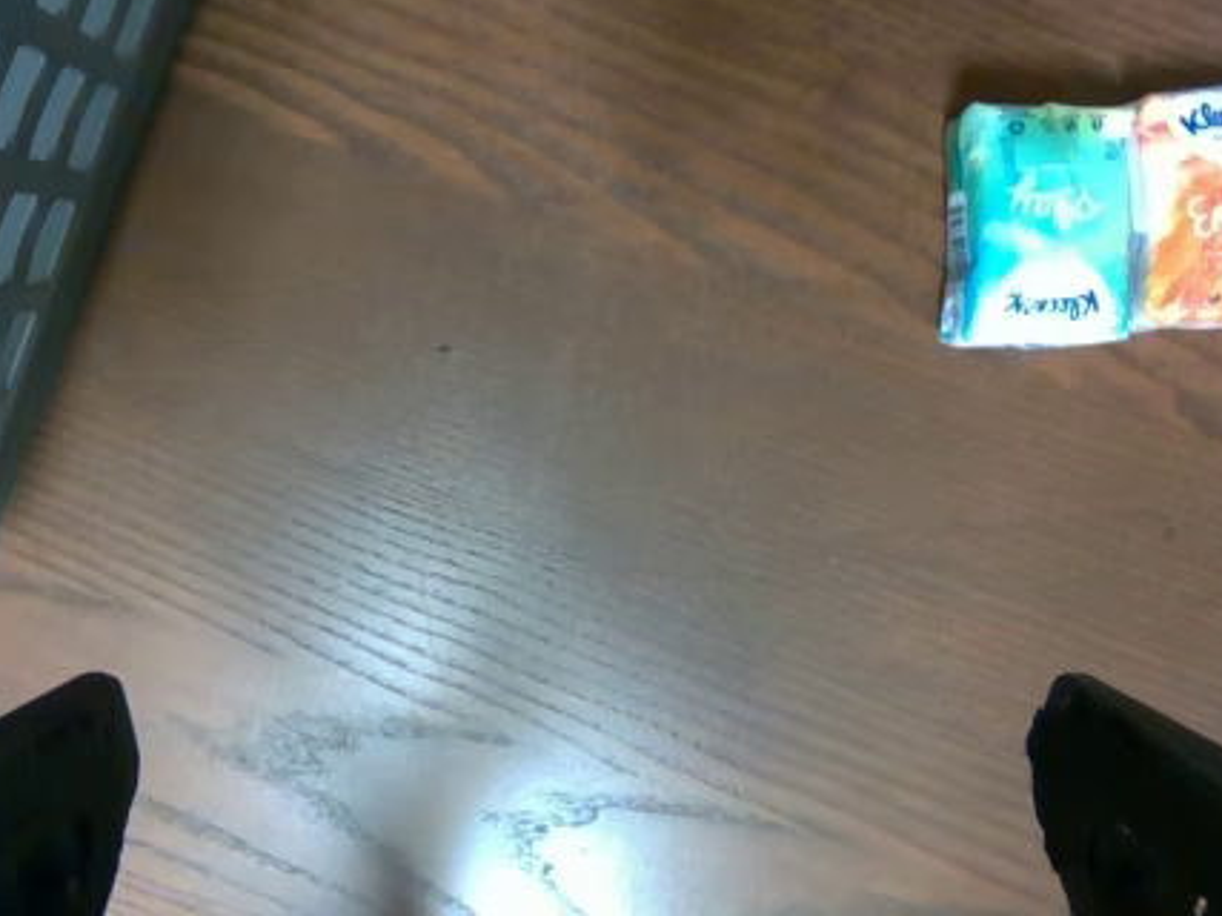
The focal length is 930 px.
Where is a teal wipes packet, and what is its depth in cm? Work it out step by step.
Position in the image: (1040, 158)
Edge pixels: (1035, 344), (1041, 106)
Size in pixels = sqrt((1041 - 1035)**2 + (344 - 106)**2) = 238 px
Real size ~ 7.3 cm
Distance = focal length * real size / size in pixels = 930 * 7.3 / 238 = 28.5 cm
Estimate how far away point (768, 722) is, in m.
0.33
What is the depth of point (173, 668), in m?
0.34
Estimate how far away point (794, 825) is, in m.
0.34
